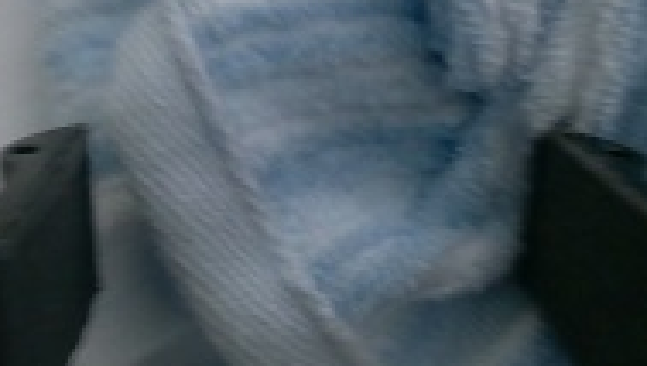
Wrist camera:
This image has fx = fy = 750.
**Question:** Find the distance between the towel near <474, 114> and the camera.
A) 10.2 centimeters
B) 2.2 centimeters
C) 4.7 centimeters
D) 1.0 centimeters
**Answer:** A

**Question:** Say the depth of the point at <49, 336>.
A) 2.2 centimeters
B) 4.1 centimeters
C) 1.2 centimeters
D) 7.7 centimeters
**Answer:** D

**Question:** Given 21 centimeters, is the point at <213, 76> nearer the camera than that?
A) Yes
B) No
**Answer:** A

**Question:** Quick check: how far is the point at <433, 94> from the towel near <474, 114>?
**Answer:** 0.6 centimeters.

